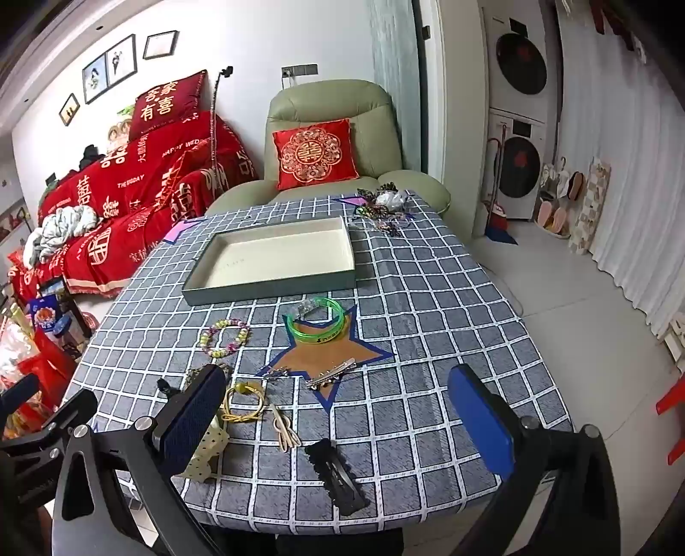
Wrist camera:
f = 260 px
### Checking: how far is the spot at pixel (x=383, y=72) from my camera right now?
125.4 centimetres

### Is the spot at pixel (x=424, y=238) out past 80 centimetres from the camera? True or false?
false

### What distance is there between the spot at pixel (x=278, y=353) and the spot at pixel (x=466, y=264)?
35.6 centimetres

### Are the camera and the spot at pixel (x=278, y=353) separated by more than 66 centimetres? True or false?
false

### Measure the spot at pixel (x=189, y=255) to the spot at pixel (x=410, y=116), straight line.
135.4 centimetres

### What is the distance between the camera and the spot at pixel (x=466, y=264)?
43.8 centimetres

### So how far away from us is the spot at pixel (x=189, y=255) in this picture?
55.5 centimetres

